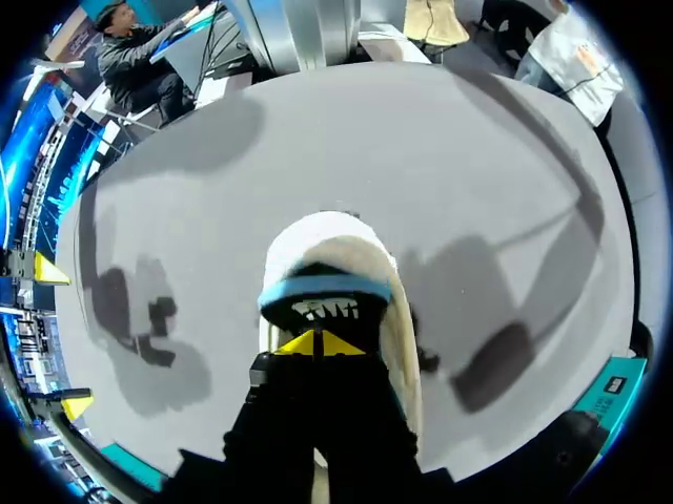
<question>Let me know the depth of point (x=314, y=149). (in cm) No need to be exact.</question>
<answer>About 21 centimetres</answer>
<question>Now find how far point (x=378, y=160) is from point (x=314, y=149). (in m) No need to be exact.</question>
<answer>About 0.07 metres</answer>
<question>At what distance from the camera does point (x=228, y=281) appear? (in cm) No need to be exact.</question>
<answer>About 20 centimetres</answer>
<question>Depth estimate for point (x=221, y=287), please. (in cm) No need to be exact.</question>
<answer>About 20 centimetres</answer>
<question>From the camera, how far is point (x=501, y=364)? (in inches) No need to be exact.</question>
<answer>About 6 inches</answer>
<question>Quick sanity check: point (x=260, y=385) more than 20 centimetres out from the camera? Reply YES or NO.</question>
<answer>NO</answer>
